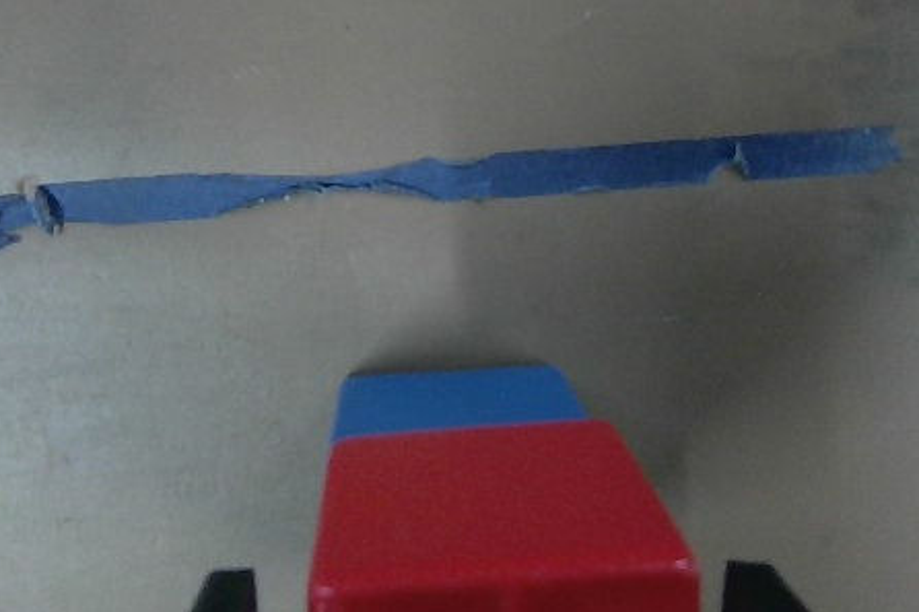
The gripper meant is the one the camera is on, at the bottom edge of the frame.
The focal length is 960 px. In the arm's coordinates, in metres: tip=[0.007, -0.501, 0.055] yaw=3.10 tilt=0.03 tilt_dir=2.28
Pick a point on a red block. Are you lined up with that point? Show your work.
Red block: pixel (505, 588)
Spot straight below the gripper: (486, 604)
Offset right in the picture ≈ 0.000 m
Offset up in the picture ≈ 0.020 m
Picture right, in the arm's axes = (cos(yaw), sin(yaw)) = (cos(3.10), sin(3.10)) = (-0.999, 0.042)
Picture up, in the arm's axes = (-sin(yaw), cos(yaw)) = (-0.042, -0.999)
Move = offset right · picture right + offset up · picture up = 0.000 · (-0.999, 0.042) + 0.020 · (-0.042, -0.999) = (-0.001, -0.020) m
Goal = tip + move = (0.007, -0.501) + (-0.001, -0.020) = (0.006, -0.521) m
Distance to move = √((-0.001)² + (-0.020)²) = 0.02002 m
Lined up (within 0.02 m)? 0.02002 ≥ 0.02, so no
